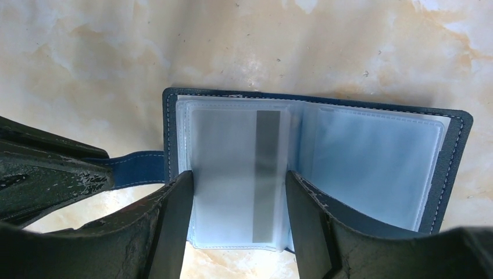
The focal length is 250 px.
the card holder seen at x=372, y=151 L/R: right
